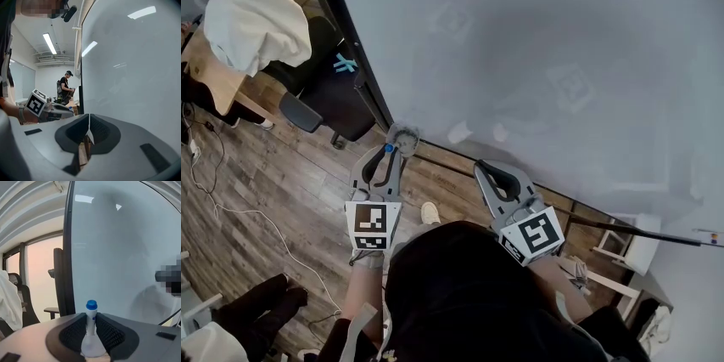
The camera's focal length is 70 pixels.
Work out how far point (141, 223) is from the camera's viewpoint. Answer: about 7.1 inches
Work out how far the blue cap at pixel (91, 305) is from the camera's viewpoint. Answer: about 3.5 inches
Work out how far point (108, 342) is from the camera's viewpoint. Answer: about 2.3 inches
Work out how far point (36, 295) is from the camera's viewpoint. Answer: about 40.8 inches
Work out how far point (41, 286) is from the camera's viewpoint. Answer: about 40.7 inches
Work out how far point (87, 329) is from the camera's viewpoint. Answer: about 3.5 inches
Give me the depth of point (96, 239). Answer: about 6.4 inches
